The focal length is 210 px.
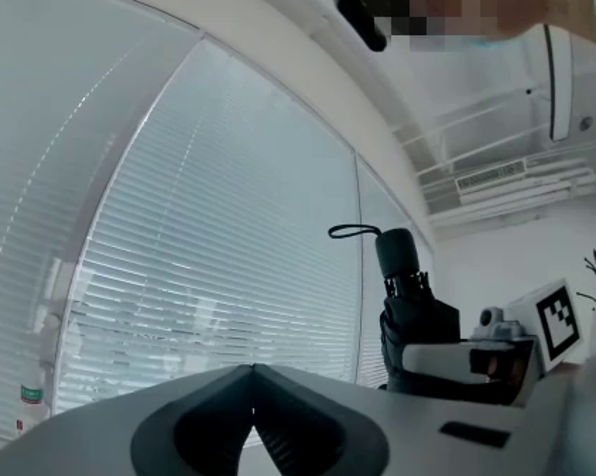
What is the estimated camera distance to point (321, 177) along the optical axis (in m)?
1.034

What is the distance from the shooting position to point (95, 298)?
302mm

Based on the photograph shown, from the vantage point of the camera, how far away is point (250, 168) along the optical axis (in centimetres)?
72.0

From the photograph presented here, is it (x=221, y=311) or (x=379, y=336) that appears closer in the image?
(x=221, y=311)

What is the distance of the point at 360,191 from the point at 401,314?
1227mm

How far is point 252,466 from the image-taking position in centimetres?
40.1

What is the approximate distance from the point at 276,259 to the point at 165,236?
0.355 meters

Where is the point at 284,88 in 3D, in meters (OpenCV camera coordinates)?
(-0.042, -0.802, 1.048)

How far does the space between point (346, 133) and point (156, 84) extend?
1209 millimetres

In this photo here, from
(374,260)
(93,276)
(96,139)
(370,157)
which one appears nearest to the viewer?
(93,276)

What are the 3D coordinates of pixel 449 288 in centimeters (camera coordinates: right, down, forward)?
(214.9, 63.7, 272.3)

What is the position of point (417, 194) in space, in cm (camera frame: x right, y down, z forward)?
(154.0, -58.2, 268.5)

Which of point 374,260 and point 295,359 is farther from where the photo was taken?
point 374,260

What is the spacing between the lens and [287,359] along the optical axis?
2.053ft

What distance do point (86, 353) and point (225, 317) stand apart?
34.4cm

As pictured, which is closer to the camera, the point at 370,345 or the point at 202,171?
the point at 202,171

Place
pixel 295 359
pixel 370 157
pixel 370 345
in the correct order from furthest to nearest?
pixel 370 157
pixel 370 345
pixel 295 359

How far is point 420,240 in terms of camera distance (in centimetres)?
225.0

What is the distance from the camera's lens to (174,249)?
46.3 cm

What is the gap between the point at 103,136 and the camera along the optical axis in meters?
0.386

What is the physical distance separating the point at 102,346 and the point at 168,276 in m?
0.220

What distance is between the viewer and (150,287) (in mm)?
397

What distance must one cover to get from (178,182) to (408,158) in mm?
3201
